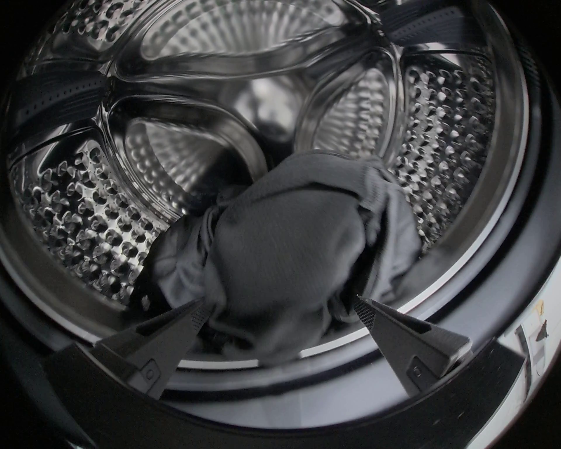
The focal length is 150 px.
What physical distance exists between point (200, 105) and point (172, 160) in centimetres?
9.0

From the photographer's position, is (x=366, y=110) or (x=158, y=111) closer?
(x=158, y=111)

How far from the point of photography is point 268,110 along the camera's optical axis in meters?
0.161

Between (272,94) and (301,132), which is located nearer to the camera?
(272,94)

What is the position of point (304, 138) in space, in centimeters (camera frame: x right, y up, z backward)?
(3.4, 11.5, -18.5)

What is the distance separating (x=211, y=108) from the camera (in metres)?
0.149

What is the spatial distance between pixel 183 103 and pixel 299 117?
15.0 cm

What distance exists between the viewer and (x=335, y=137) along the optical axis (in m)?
0.209

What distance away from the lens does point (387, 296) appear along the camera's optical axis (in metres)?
0.102

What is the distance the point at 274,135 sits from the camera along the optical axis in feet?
0.588

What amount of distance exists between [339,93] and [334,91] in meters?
0.011

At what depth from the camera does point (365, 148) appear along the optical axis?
0.258 meters

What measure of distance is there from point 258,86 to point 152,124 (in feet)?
0.492

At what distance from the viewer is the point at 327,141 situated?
20.3 centimetres

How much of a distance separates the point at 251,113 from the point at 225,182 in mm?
109

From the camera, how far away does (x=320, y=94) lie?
153mm

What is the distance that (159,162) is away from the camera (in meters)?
0.183

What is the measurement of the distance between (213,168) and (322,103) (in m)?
0.177

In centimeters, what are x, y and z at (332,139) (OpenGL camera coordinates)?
(8.2, 13.0, -20.8)

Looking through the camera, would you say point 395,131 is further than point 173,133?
Yes

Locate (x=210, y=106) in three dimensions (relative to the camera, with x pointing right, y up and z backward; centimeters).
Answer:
(-8.4, 14.4, -14.7)
